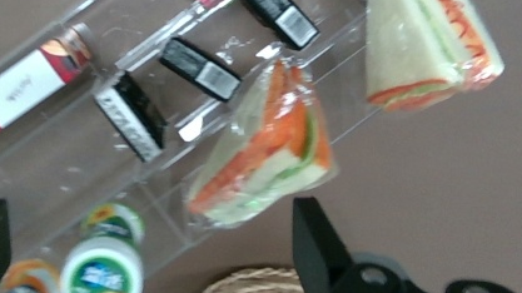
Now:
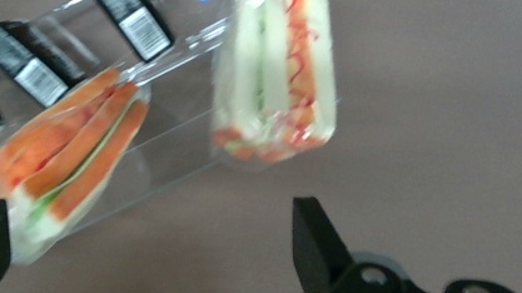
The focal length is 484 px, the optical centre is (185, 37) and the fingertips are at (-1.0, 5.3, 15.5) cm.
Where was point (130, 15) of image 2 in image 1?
[283, 13]
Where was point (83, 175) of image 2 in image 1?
[318, 136]
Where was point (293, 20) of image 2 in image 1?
out of view
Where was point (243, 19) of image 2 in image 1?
out of view
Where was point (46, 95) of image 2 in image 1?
[222, 90]
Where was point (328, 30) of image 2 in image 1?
out of view
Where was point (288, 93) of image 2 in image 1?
[466, 48]
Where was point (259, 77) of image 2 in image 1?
[439, 39]
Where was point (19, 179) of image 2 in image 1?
[277, 147]
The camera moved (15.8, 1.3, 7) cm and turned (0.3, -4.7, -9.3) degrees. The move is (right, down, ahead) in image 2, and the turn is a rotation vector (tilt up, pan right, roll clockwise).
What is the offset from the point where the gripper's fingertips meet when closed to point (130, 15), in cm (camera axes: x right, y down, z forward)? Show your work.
Match in image 1: (283, 13)
Lens distortion: small
Without the rotation = (283, 13) rotated by (-0.3, 4.7, 9.3) degrees = (327, 35)
Parallax in x = 327 - 130 = 197 px
Pixels from centre = 327 - 185 = 142 px
Depth = (focal length × move right - pixels from centre × move ahead) / parallax = (484 × 15.8 - 142 × 7) / 197 = (7647.2 - 994) / 197 = 6653.2 / 197 = 33.8 cm
Right of the camera = (x - centre x) × depth / focal length = (130 - 185) × 33.8 / 484 = -3.8 cm
Down from the camera = (y - centre y) × depth / focal length = (15 - 37) × 33.8 / 484 = -1.5 cm
From the fingertips = (right, down, depth) - fingertips = (-3.8, -1.5, 33.8) - (-1.0, 5.3, 15.5) = (-2.8, -6.8, 18.3) cm
Between the fingers? no
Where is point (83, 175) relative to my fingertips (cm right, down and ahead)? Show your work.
Match in image 1: (318, 136)
Lens distortion: small
Without the rotation = (318, 136) rotated by (-0.3, 4.7, 9.3) degrees = (343, 165)
Parallax in x = 343 - 83 = 260 px
Pixels from centre = 343 - 185 = 158 px
Depth = (focal length × move right - pixels from centre × move ahead) / parallax = (484 × 15.8 - 158 × 7) / 260 = (7647.2 - 1106) / 260 = 6541.2 / 260 = 25.2 cm
Right of the camera = (x - centre x) × depth / focal length = (83 - 185) × 25.2 / 484 = -5.3 cm
Down from the camera = (y - centre y) × depth / focal length = (175 - 37) × 25.2 / 484 = 7.2 cm
From the fingertips = (right, down, depth) - fingertips = (-5.3, 7.2, 25.2) - (-1.0, 5.3, 15.5) = (-4.3, 1.9, 9.7) cm
Between the fingers? no
